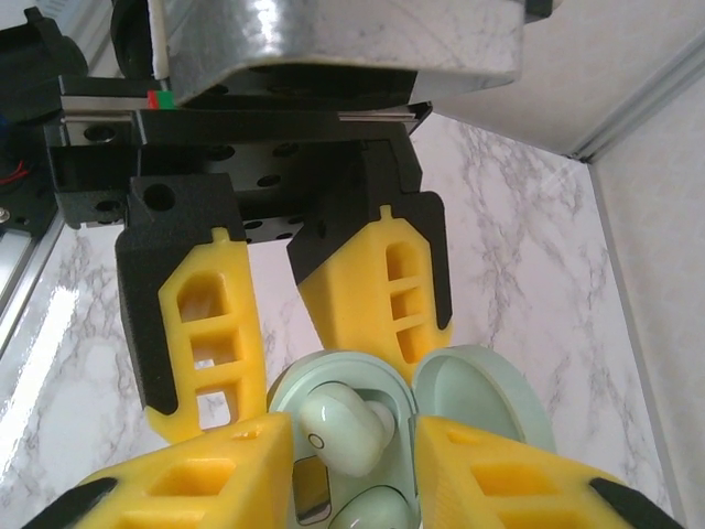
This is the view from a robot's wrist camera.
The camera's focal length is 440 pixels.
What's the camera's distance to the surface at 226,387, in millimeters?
97 millimeters
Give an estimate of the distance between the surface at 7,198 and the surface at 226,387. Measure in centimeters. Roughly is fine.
43 centimeters
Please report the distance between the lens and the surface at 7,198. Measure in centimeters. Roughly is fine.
40 centimeters
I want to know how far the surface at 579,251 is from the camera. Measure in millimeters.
645 millimeters
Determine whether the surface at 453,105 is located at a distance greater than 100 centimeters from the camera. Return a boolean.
False
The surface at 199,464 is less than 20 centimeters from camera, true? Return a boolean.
True
